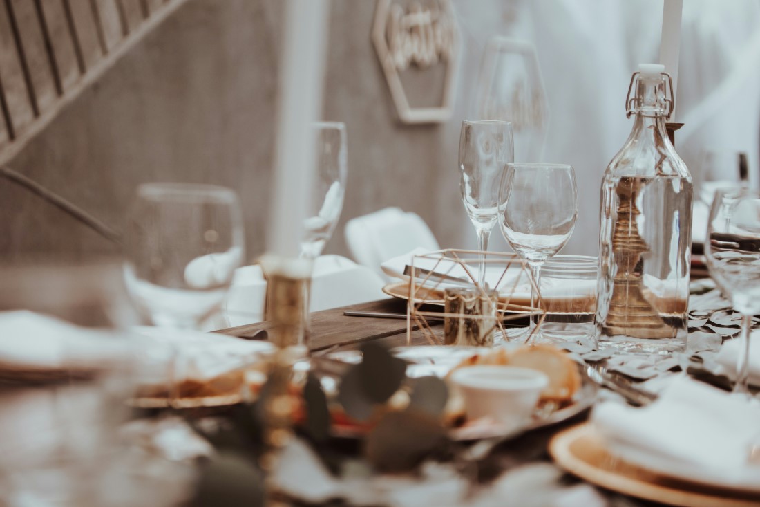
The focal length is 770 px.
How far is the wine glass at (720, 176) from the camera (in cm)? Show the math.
Edge pixels: (708, 149), (708, 206)
Physical size ≈ 17.8 cm
Size in pixels = 206 - 149 = 57 px
Distance = focal length * physical size / size in pixels = 770 * 17.8 / 57 = 240.5 cm
